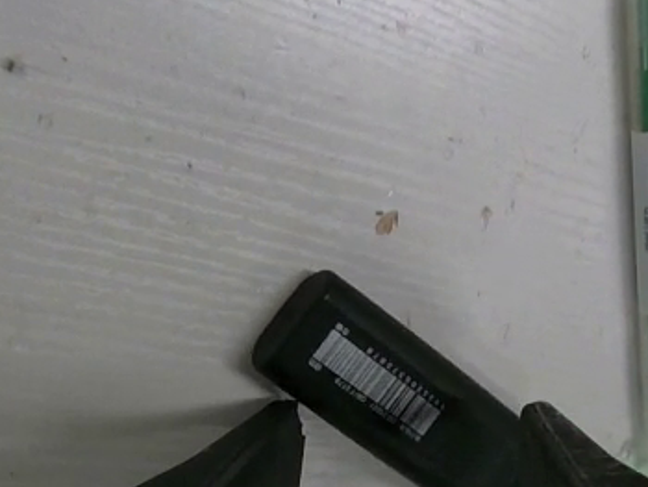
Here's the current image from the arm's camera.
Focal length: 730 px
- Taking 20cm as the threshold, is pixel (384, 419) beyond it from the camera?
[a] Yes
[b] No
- [b]
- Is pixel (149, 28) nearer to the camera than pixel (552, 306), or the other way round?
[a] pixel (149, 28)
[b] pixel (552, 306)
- [a]
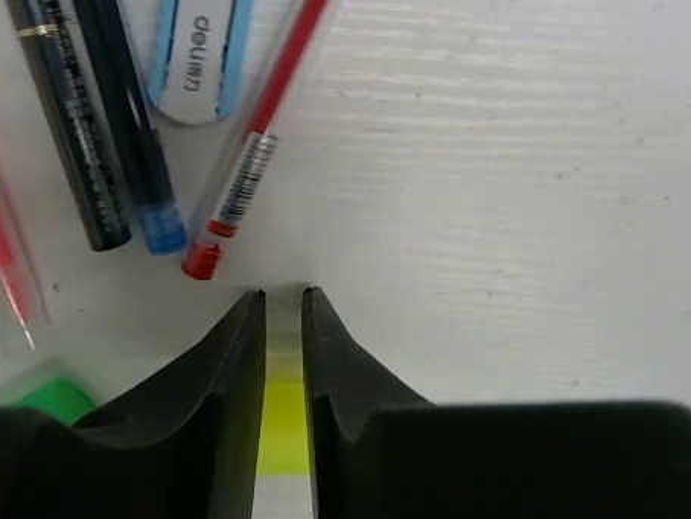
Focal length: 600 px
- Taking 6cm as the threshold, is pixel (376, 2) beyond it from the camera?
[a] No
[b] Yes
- [b]
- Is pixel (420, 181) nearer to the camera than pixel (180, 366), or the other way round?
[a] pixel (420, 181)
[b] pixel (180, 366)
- [b]
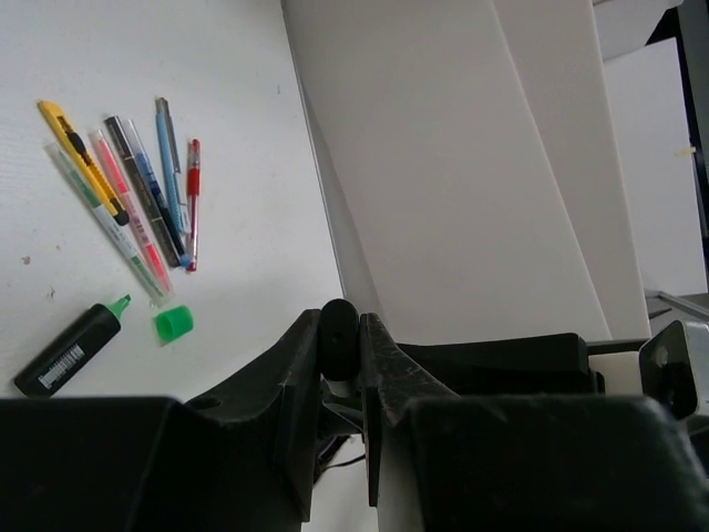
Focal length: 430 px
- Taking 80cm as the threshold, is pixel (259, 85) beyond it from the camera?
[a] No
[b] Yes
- [a]
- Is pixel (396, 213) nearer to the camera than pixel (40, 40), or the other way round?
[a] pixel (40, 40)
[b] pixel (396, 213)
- [a]
